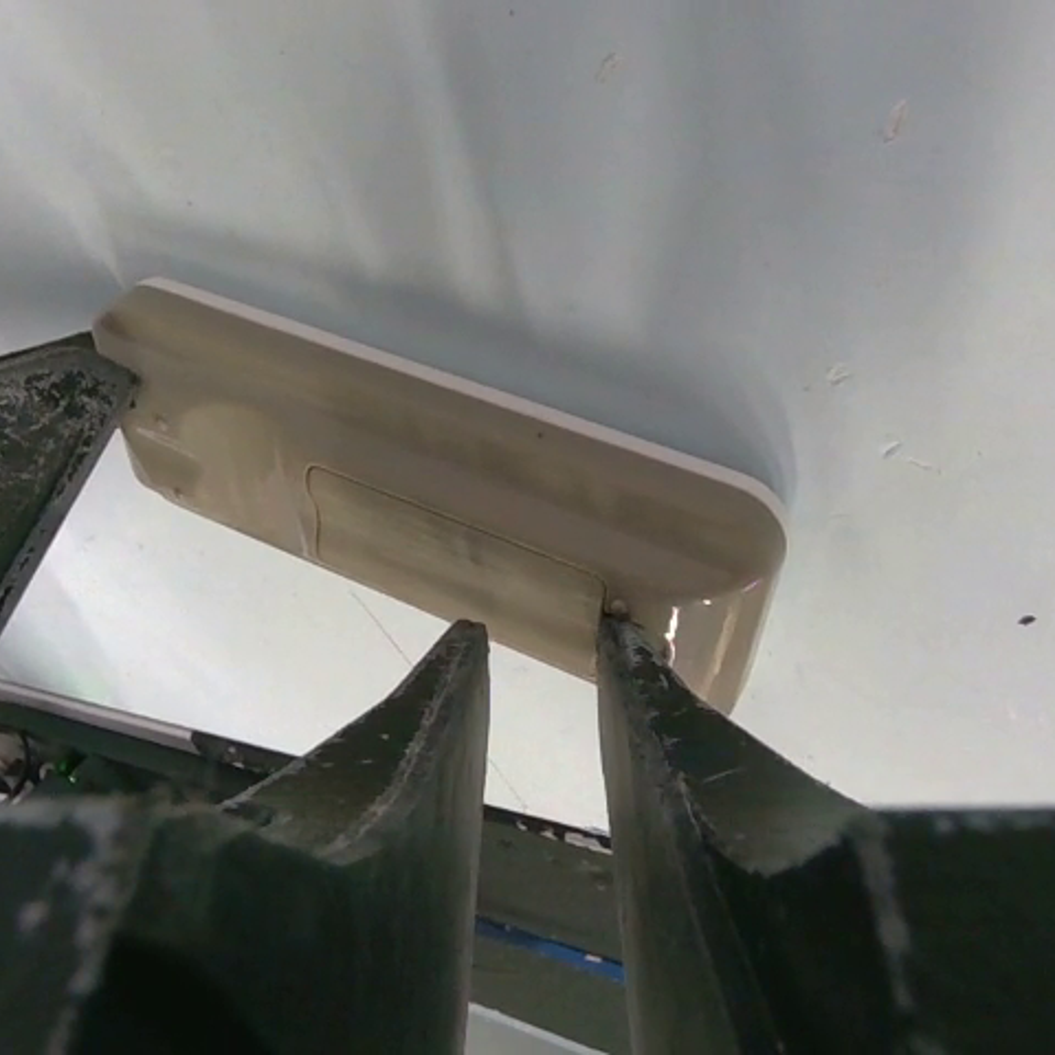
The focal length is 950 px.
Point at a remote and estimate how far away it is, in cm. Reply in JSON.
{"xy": [269, 405], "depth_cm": 16.1}
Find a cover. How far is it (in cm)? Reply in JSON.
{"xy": [458, 539], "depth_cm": 15.2}
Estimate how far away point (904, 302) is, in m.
0.119
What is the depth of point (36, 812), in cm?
3.4
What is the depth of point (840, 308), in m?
0.124
